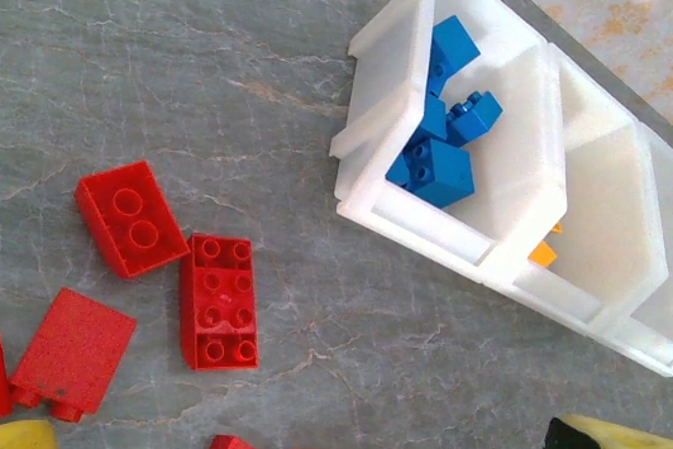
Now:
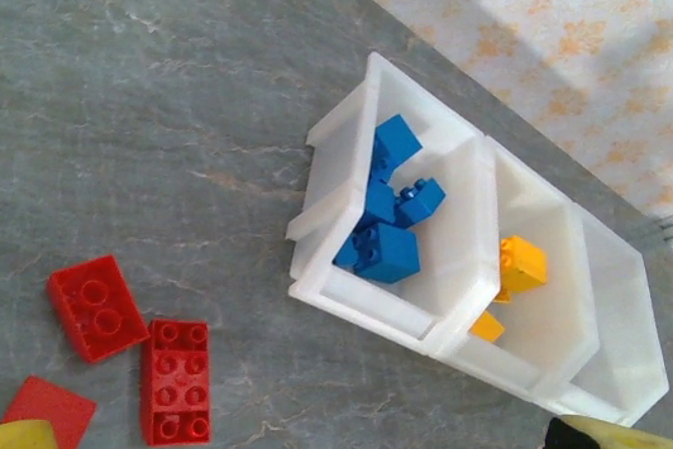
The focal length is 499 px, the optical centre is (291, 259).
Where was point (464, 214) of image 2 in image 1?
[525, 129]
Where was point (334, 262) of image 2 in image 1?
[387, 177]
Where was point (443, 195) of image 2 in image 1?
[500, 110]
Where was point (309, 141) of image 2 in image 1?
[351, 51]
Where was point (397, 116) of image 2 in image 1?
[453, 18]
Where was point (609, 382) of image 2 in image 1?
[669, 318]
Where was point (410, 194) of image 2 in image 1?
[464, 108]
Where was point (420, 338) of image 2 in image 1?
[476, 264]
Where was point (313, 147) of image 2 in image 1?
[355, 58]
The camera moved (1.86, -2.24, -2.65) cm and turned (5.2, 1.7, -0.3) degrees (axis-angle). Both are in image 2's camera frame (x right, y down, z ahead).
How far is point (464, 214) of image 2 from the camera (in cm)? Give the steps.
Match in image 1: (525, 129)
Lens distortion: small
Without the rotation = (525, 129) rotated by (-5.2, -1.7, 0.3) degrees = (504, 179)
Disparity in x = 504 - 464 = 40 px
Pixels from centre = 504 - 291 = 213 px
Depth = (focal length × move right - pixels from centre × move ahead) / disparity = (499 × 1.86 - 213 × (-2.65)) / 40 = (928.14 - (-564.45)) / 40 = 1492.59 / 40 = 37.3 cm
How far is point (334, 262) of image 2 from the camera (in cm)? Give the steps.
Match in image 1: (387, 177)
Lens distortion: small
Without the rotation = (387, 177) rotated by (-5.2, -1.7, 0.3) degrees = (371, 224)
Disparity in y = 224 - 262 = -38 px
Pixels from centre = 224 - 259 = -35 px
Depth = (focal length × move down - pixels from centre × move ahead) / disparity = (499 × (-2.24) - (-35) × (-2.65)) / (-38) = (-1117.76 - 92.75) / (-38) = -1210.51 / (-38) = 31.9 cm
